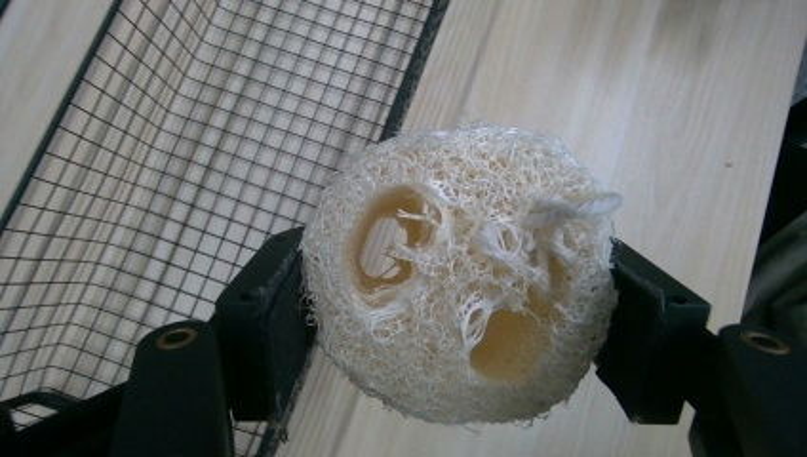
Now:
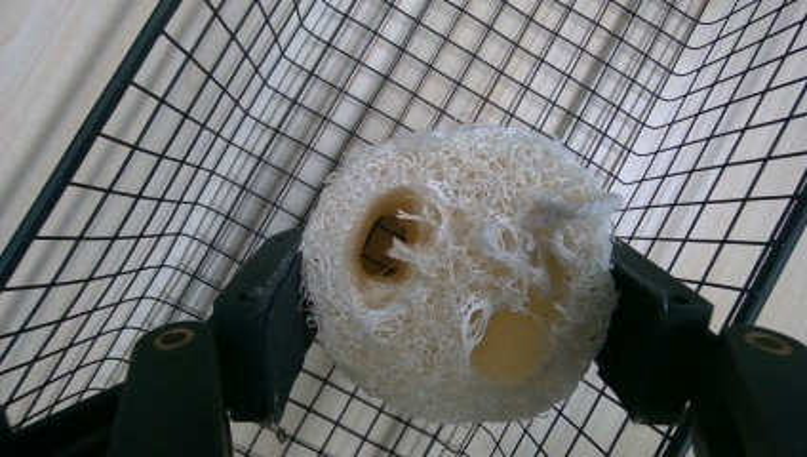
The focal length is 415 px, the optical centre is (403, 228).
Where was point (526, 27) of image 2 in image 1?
[331, 34]
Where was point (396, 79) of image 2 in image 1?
[256, 77]
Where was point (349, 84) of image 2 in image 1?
[228, 85]
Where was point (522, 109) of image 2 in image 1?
[336, 81]
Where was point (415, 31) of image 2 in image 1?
[264, 48]
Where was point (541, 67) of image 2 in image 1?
[344, 55]
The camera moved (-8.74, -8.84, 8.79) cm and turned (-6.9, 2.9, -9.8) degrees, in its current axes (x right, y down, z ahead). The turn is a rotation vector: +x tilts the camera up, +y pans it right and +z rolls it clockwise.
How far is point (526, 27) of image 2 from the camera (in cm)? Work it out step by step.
Match in image 1: (331, 34)
Lens distortion: small
Corrected for the turn = (331, 34) rotated by (6.9, -2.9, 9.8) degrees = (345, -45)
Shift in x = 345 - 526 = -181 px
Pixels from centre = 345 - 403 = -58 px
Depth = (focal length * move right - pixels from centre * move ahead) / shift = (415 * (-8.74) - (-58) * 8.79) / (-181) = (-3627.1 - (-509.82)) / (-181) = -3117.28 / (-181) = 17.2 cm
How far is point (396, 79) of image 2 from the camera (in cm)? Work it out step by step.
Match in image 1: (256, 77)
Lens distortion: small
Corrected for the turn = (256, 77) rotated by (6.9, -2.9, 9.8) degrees = (257, -13)
Shift in x = 257 - 396 = -139 px
Pixels from centre = 257 - 403 = -146 px
Depth = (focal length * move right - pixels from centre * move ahead) / shift = (415 * (-8.74) - (-146) * 8.79) / (-139) = (-3627.1 - (-1283.34)) / (-139) = -2343.76 / (-139) = 16.9 cm
